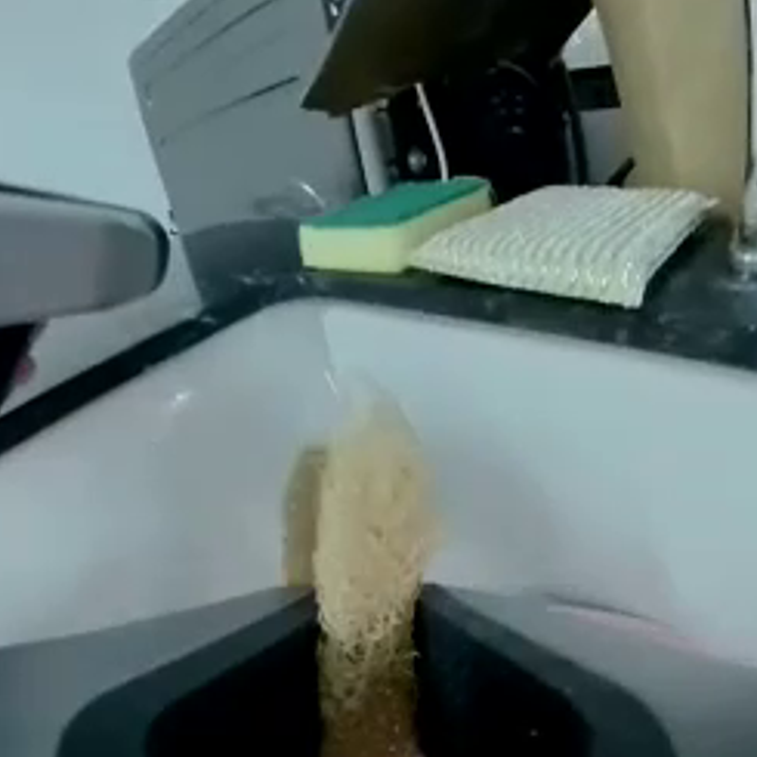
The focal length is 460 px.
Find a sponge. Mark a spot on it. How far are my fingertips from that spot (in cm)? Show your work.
Where the fingertips would meet: pixel (352, 574), depth ≈ 10.7 cm
Sponge: pixel (369, 236), depth ≈ 19.8 cm
Forward = object depth - fingertip depth = 19.8 - 10.7 = 9.1 cm
Right of the fingertips ≈ 0.2 cm
Down from the fingertips ≈ -10.5 cm
Distance = sqrt(forward^2 + right^2 + down^2) = sqrt(9.1^2 + 0.2^2 + (-10.5)^2) = 13.9 cm
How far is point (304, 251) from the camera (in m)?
0.231
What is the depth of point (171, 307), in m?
0.227
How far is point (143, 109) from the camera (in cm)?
72.5
